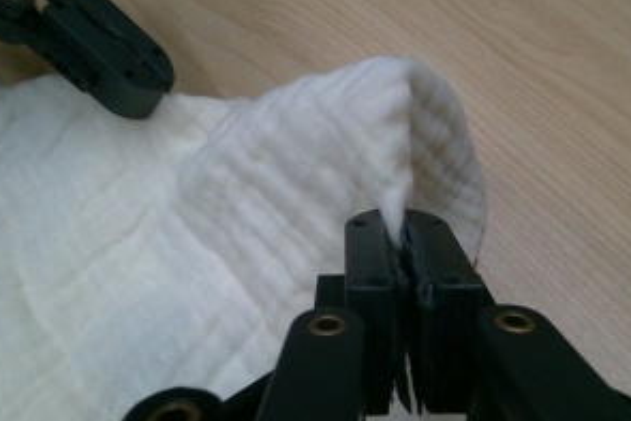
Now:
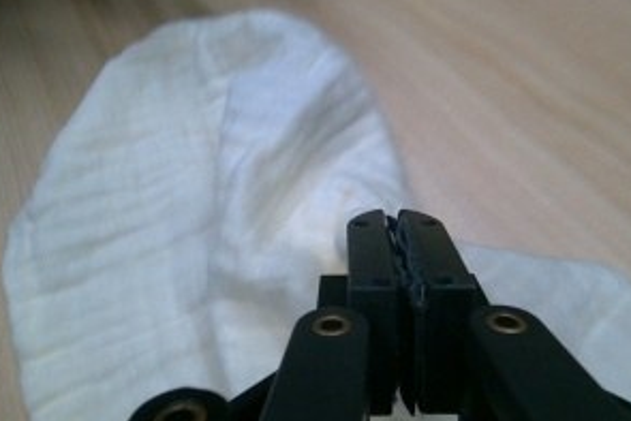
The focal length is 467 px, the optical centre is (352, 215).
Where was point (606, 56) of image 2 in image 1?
hidden
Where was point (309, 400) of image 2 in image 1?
on the gripper
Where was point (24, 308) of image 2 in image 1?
out of view
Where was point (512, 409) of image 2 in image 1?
on the gripper
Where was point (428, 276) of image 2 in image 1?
on the gripper
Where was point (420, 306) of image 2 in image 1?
on the gripper
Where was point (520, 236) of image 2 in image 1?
out of view
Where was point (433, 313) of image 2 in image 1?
on the gripper
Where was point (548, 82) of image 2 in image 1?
hidden
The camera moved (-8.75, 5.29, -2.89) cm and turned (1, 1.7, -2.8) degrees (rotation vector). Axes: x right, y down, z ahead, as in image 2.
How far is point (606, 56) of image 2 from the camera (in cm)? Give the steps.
Match in image 1: hidden, so can't triangulate
Depth ≈ 20.4 cm
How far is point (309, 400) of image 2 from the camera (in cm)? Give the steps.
Match in image 1: it moves with the camera, so can't triangulate
Depth ≈ 5.4 cm
